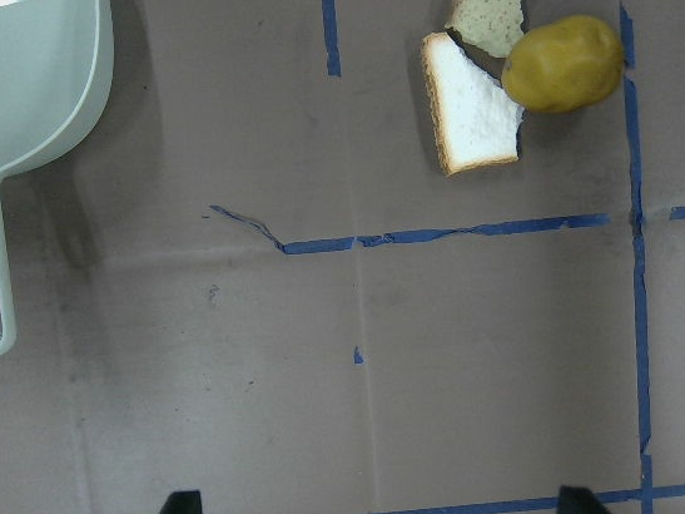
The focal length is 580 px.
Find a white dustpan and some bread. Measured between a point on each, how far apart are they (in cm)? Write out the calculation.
White dustpan: pixel (21, 60), depth ~ 46.6 cm
Bread: pixel (475, 117), depth ~ 45.6 cm
Offset across the image ~ 36.4 cm
Depth offset = 46.6 - 45.6 = 1.0 cm
Straight-line distance = sqrt(offset across the image**2 + depth offset**2) = sqrt(36.4**2 + 1.0**2) = 36.4 cm
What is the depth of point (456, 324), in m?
0.489
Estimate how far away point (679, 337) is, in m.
0.490
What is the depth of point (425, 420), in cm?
49.6
